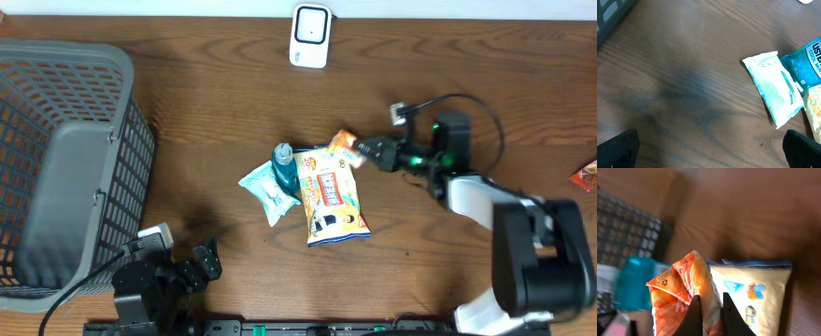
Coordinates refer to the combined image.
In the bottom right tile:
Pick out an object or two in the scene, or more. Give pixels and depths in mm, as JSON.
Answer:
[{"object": "yellow snack bag", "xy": [756, 294], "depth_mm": 151}]

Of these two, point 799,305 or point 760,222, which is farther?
point 760,222

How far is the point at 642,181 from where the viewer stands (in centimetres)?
78.7

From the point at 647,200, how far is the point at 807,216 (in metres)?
0.837

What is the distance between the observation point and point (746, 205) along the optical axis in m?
0.243

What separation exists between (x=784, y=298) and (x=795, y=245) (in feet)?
0.185

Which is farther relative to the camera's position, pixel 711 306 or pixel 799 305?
pixel 799 305

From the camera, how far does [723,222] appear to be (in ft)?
0.928

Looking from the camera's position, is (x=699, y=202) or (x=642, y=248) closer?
(x=699, y=202)

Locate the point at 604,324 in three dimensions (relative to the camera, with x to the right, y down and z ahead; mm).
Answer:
(-261, 180, 373)

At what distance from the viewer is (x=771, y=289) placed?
0.147 metres

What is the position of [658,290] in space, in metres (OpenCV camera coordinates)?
(-0.040, 0.031, 0.118)

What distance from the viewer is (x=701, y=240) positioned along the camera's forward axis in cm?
33.2

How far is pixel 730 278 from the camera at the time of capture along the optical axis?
0.177 metres

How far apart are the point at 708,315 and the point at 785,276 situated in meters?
0.101

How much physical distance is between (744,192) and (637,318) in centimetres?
58.2

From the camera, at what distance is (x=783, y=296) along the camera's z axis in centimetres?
14.8

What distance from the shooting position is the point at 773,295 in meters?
0.145
